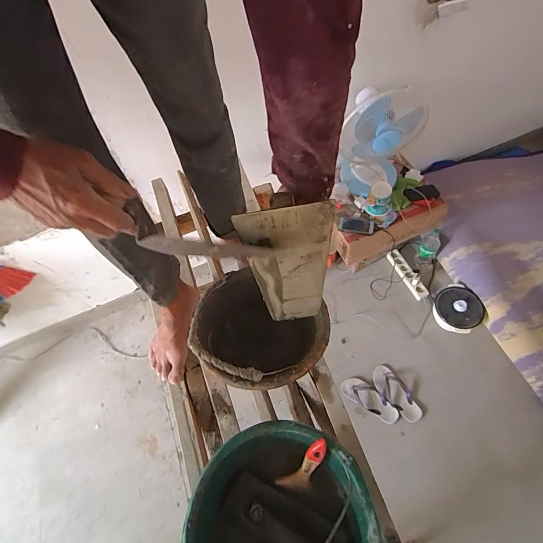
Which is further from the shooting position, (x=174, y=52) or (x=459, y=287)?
(x=459, y=287)

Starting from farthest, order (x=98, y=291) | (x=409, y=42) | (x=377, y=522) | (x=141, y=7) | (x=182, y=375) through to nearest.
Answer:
(x=98, y=291), (x=409, y=42), (x=182, y=375), (x=377, y=522), (x=141, y=7)

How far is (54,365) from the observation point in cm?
166.7

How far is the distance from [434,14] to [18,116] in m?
1.28

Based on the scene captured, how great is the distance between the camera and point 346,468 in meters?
0.51

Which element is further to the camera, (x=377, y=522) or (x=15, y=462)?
(x=15, y=462)

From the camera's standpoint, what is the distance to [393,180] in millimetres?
1477

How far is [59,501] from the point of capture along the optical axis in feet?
4.37

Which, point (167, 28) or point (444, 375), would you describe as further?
point (444, 375)

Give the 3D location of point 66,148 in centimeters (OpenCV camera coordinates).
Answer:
(-20.6, -12.3, 34.0)

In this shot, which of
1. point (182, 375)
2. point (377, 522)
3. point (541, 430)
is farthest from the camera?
point (541, 430)

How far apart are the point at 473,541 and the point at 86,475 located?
147.5cm

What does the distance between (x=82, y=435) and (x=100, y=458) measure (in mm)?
140

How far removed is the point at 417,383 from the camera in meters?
1.51

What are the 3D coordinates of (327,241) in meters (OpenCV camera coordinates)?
(0.069, -0.038, 0.422)

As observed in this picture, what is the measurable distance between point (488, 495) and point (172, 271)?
4.671 feet

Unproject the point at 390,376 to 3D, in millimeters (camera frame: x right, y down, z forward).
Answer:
(523, 459, 1486)

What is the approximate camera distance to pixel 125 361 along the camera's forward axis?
1.65m

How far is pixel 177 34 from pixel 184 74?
0.05 m

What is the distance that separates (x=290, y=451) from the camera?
22.29 inches

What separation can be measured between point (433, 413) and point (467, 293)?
0.55m

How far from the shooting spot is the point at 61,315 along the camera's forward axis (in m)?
1.63

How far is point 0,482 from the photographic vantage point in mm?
1381
